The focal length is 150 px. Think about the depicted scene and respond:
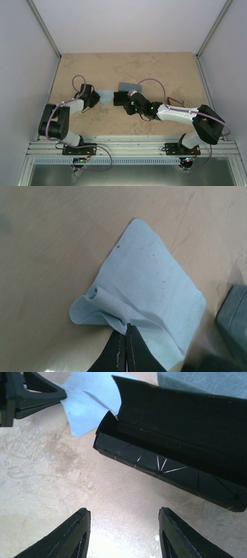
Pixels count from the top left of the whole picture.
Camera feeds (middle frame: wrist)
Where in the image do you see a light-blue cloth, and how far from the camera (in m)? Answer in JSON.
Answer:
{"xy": [150, 279], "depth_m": 0.113}

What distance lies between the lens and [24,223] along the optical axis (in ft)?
0.22

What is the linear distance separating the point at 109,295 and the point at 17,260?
0.05 m

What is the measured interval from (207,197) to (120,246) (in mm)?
114

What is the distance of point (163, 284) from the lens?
12.2 centimetres

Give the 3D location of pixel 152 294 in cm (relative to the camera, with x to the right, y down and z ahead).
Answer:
(2.2, 1.1, 11.5)

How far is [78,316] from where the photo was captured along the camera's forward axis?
86 millimetres

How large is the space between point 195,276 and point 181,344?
0.224 ft

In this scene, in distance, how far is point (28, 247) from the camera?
7.0 centimetres

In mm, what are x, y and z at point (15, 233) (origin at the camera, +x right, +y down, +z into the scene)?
(-49, -20, 66)

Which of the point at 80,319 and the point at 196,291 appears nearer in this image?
the point at 80,319

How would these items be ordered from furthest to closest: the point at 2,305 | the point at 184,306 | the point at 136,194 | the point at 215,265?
1. the point at 215,265
2. the point at 184,306
3. the point at 136,194
4. the point at 2,305

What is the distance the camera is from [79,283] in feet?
0.28

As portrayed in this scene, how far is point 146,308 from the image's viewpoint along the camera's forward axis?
0.11 m

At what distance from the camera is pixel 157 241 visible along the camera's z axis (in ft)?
0.38

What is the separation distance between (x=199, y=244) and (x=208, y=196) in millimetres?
48

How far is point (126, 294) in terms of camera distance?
0.335 ft

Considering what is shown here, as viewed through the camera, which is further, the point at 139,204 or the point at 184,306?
the point at 184,306
